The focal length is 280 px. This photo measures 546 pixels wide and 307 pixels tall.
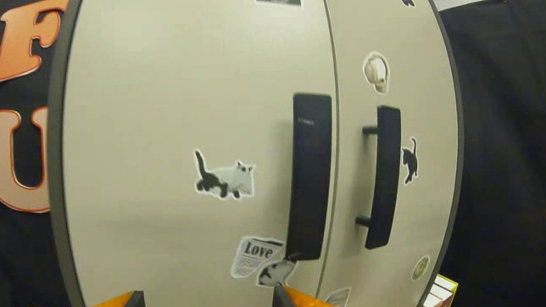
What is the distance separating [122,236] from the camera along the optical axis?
0.654 feet

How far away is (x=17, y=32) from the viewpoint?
18.69 inches

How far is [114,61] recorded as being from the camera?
18.9cm

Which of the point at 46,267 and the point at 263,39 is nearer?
the point at 263,39

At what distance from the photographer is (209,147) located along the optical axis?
0.729ft

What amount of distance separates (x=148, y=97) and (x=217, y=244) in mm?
161

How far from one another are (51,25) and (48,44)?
0.083m

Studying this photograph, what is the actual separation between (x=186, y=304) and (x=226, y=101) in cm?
22.9

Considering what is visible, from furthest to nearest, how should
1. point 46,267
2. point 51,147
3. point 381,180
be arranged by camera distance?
point 46,267 > point 381,180 > point 51,147

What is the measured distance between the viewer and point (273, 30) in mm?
236

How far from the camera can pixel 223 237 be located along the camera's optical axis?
0.764ft

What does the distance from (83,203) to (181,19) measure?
206 millimetres

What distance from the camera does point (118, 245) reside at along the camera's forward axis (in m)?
0.198

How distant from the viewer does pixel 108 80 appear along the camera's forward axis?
188 mm

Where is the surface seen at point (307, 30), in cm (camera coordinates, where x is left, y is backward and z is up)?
(-4.1, -25.0, 14.0)

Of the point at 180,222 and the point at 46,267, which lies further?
the point at 46,267

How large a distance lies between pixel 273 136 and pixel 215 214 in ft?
0.308

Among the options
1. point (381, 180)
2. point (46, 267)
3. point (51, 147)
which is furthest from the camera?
point (46, 267)

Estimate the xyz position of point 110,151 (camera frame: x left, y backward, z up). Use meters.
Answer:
(0.132, -0.193, 0.004)

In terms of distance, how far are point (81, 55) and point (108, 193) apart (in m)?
0.143

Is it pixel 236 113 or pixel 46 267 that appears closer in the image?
pixel 236 113

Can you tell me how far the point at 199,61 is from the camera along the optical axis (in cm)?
21.4

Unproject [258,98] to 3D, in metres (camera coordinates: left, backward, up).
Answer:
(0.012, -0.234, 0.055)
